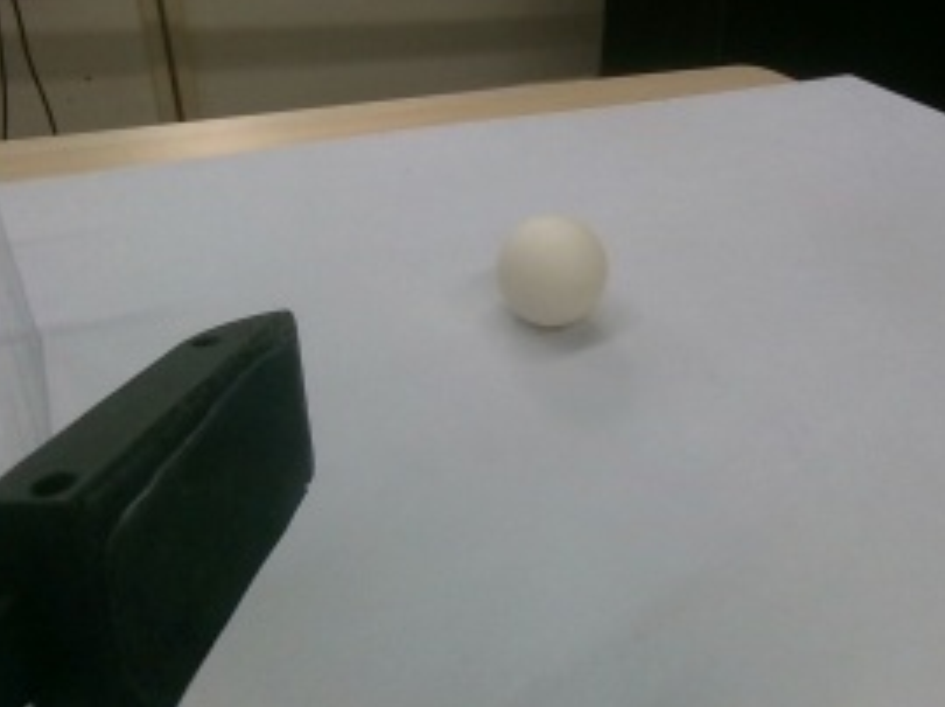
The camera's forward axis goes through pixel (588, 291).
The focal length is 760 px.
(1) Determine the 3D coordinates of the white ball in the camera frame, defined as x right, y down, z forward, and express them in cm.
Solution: (-1.1, -1.0, 25.9)
